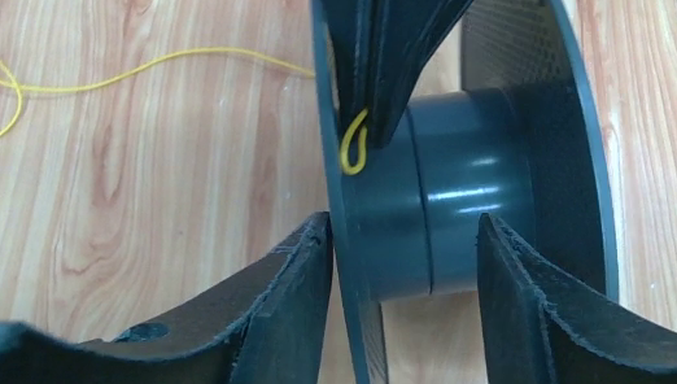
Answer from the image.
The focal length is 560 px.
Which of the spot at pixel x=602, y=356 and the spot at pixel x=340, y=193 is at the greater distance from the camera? spot at pixel x=340, y=193
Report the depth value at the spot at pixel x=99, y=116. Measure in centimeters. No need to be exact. 37
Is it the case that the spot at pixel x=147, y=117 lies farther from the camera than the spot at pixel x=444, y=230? yes
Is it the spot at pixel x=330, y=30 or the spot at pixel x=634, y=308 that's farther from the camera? spot at pixel x=634, y=308
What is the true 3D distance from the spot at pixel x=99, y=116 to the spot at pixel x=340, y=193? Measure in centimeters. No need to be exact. 27
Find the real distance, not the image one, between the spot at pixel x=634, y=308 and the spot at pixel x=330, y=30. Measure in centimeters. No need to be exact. 26
